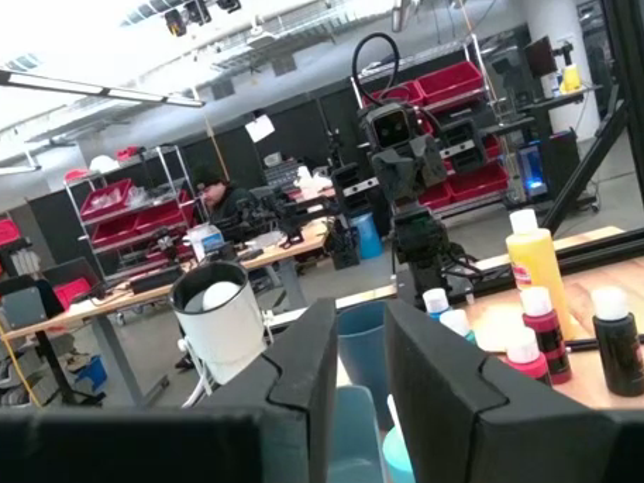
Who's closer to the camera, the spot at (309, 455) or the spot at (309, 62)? spot at (309, 455)
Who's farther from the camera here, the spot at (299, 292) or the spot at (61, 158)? spot at (61, 158)
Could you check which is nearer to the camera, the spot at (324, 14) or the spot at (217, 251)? spot at (217, 251)
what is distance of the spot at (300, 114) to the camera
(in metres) 4.64
